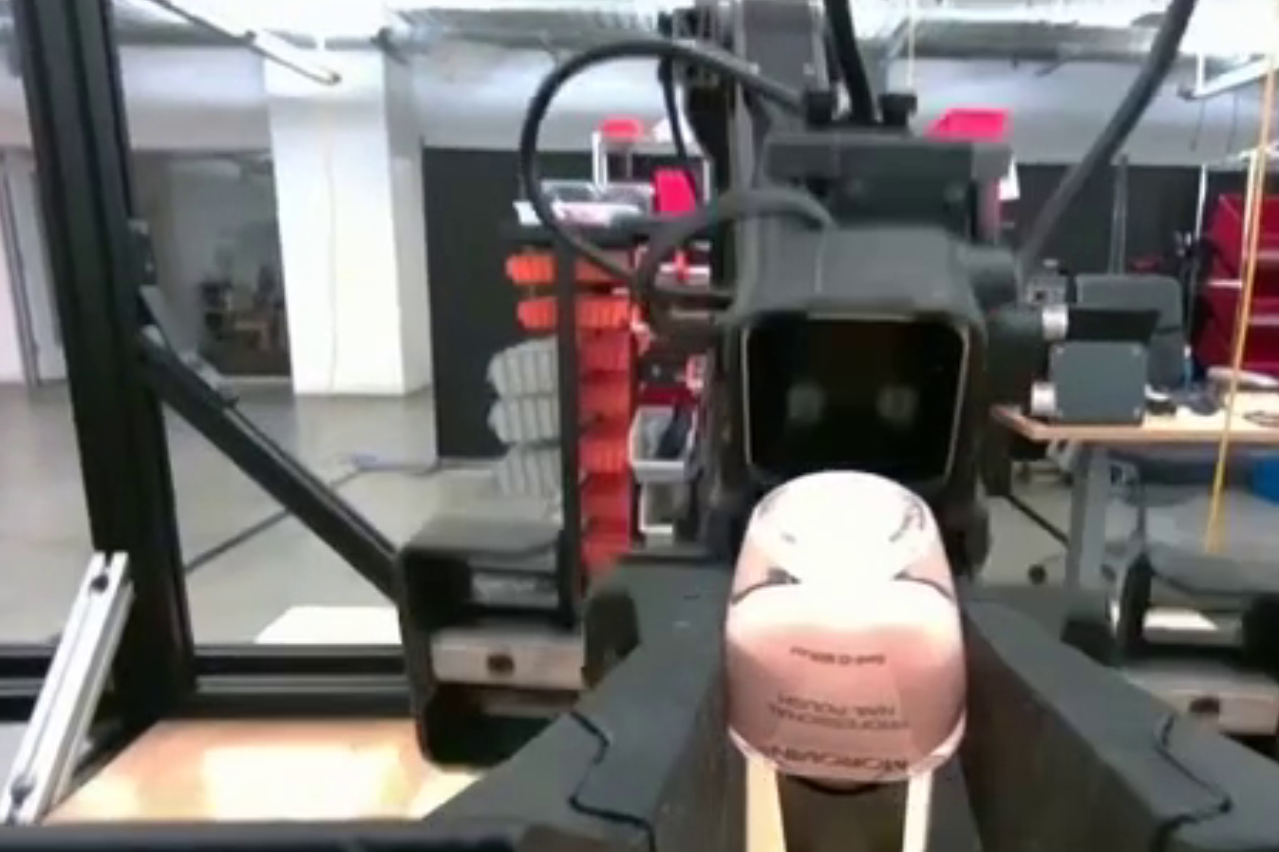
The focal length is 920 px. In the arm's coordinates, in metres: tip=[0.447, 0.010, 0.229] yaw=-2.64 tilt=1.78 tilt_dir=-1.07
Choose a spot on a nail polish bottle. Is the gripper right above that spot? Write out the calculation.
Nail polish bottle: pixel (847, 659)
Where the gripper would land: (834, 631)
Offset right in the picture ≈ 0.000 m
Offset up in the picture ≈ -0.021 m
Picture right, in the arm's axes = (cos(yaw), sin(yaw)) = (cos(-2.64), sin(-2.64)) = (-0.877, -0.481)
Picture up, in the arm's axes = (-sin(yaw), cos(yaw)) = (0.481, -0.877)
Move = offset right · picture right + offset up · picture up = 0.000 · (-0.877, -0.481) + (-0.021) · (0.481, -0.877) = (-0.010, 0.018) m
Goal = tip + move = (0.447, 0.010) + (-0.010, 0.018) = (0.437, 0.028) m
Distance to move = √((-0.010)² + 0.018²) = 0.021 m
Lined up (within 0.02 m)? 0.021 ≥ 0.02, so no
